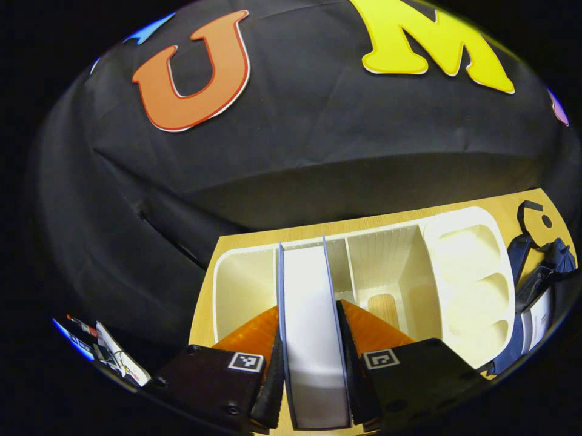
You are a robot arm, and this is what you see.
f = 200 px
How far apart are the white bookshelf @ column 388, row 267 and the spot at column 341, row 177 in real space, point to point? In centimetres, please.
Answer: 20.2 cm.
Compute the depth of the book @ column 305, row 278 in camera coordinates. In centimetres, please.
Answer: 12.6 cm.
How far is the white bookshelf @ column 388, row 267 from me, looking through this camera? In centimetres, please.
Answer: 23.2 cm.
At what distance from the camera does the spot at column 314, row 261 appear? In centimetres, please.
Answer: 13.4 cm.
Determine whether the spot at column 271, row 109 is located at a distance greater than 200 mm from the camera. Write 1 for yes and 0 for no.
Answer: 1
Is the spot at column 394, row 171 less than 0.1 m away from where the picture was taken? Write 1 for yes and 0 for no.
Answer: 0
